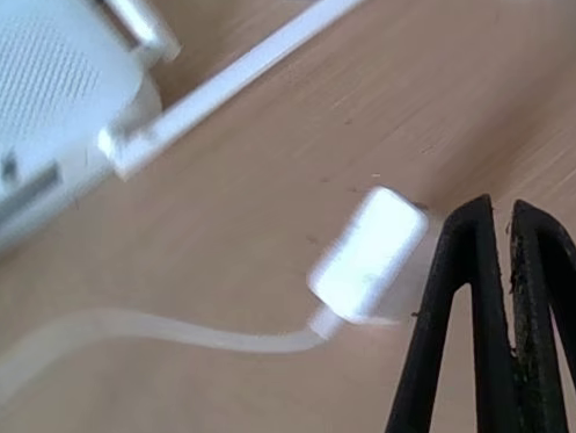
depth from camera for the point at (263, 356)

372 mm

From where this photo was taken, how far away is the adapter at (370, 257)?

329 mm

The point at (294, 396) — depth?

359 mm

